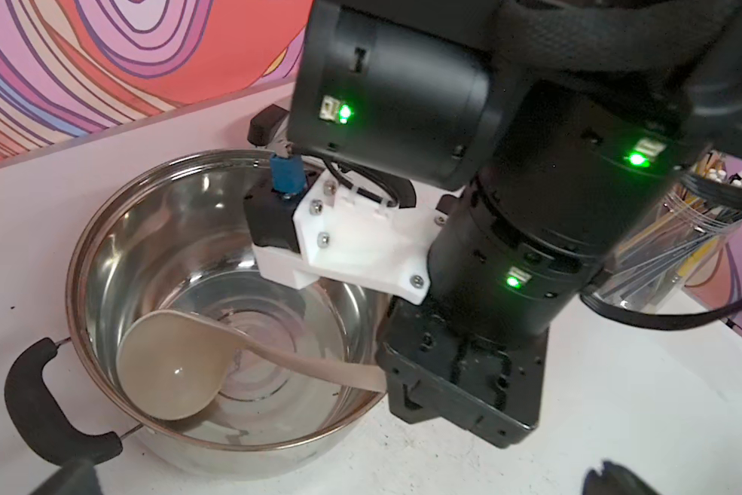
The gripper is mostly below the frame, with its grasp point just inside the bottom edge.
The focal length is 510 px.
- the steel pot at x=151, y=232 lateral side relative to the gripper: left
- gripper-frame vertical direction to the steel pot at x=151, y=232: down
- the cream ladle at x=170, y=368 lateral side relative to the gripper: left
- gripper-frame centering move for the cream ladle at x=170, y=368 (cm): left: 12.9, down: 18.0
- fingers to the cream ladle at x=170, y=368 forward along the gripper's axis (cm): 22.1
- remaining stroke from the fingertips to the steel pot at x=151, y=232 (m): 0.313
